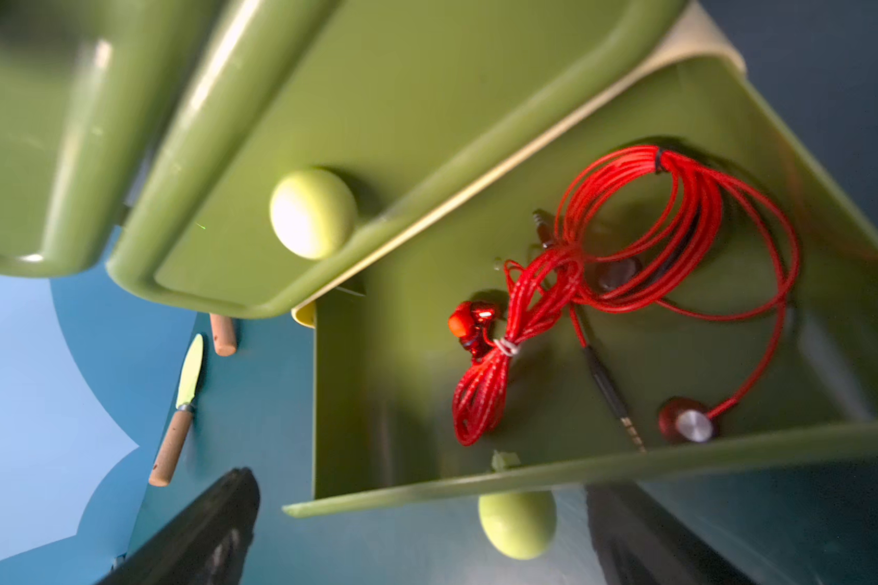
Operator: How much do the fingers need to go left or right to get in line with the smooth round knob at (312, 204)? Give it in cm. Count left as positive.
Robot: +2.6
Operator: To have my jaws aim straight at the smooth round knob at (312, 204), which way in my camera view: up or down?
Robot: up
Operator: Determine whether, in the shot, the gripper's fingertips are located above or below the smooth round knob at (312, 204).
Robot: below
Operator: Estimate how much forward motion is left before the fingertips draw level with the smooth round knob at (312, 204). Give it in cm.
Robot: 2.9
